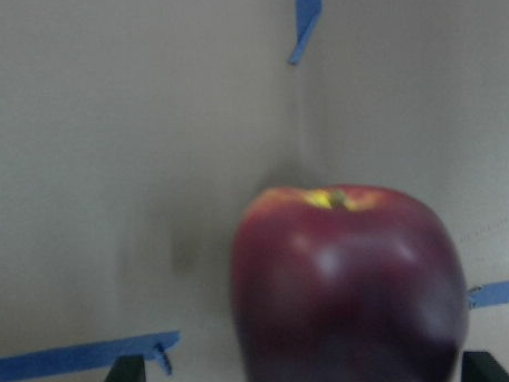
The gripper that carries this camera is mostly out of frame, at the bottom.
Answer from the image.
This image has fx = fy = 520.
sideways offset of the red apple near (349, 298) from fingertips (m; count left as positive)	-0.017
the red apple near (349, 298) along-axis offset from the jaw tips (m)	0.011
